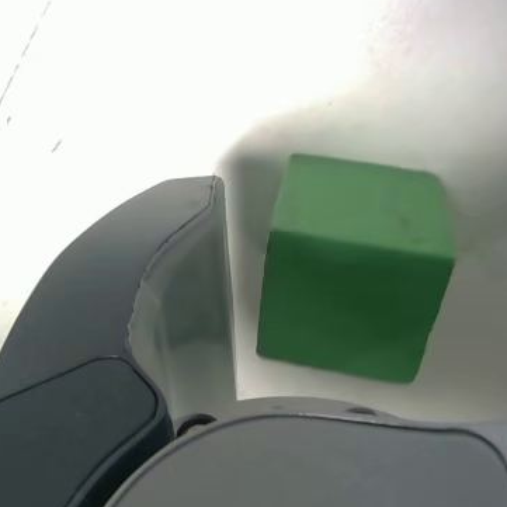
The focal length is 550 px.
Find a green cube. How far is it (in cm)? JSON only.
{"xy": [356, 267], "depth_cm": 11.7}
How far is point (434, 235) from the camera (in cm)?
11.8
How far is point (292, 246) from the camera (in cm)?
11.9
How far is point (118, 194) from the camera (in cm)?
17.3
